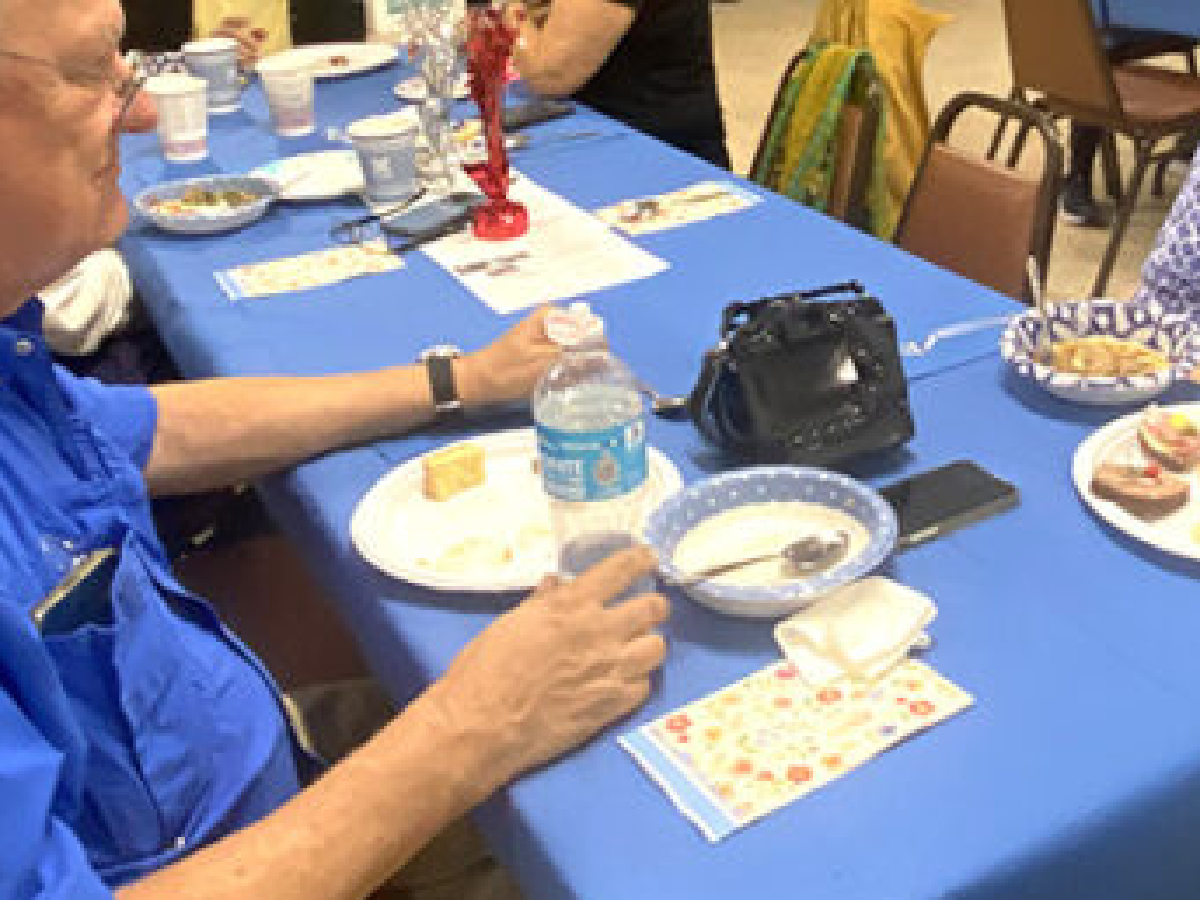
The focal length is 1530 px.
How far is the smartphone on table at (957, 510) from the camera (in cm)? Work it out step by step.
Endpoints: (896, 526), (1015, 485)
Real size ≈ 10.5 cm
Size in pixels = √((1015 − 896)² + (526 − 485)²) = 126 px
Distance = focal length × real size / size in pixels = 1530 × 10.5 / 126 = 127.5 cm
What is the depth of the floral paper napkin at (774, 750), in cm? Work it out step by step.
Endpoints: (662, 794), (925, 662)
Real size ≈ 19.5 cm
Size in pixels = √((925 − 662)² + (794 − 662)²) = 294 px
Distance = focal length × real size / size in pixels = 1530 × 19.5 / 294 = 101.5 cm
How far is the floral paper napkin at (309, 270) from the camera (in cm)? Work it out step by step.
Endpoints: (223, 291), (397, 253)
Real size ≈ 23.5 cm
Size in pixels = √((397 − 223)² + (291 − 253)²) = 178 px
Distance = focal length × real size / size in pixels = 1530 × 23.5 / 178 = 202.0 cm
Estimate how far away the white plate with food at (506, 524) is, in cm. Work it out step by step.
Endpoints: (347, 530), (682, 478)
Real size ≈ 28.8 cm
Size in pixels = √((682 − 347)² + (530 − 478)²) = 339 px
Distance = focal length × real size / size in pixels = 1530 × 28.8 / 339 = 130.0 cm
